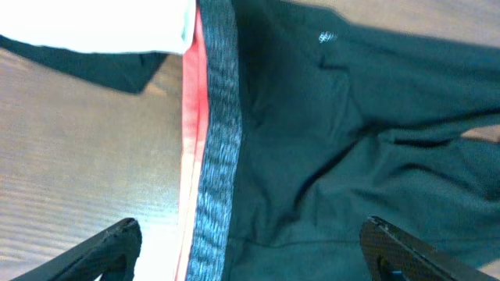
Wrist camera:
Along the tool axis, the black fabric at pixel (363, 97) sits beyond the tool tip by 235 mm.
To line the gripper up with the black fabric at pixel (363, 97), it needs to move 139 mm to the right.
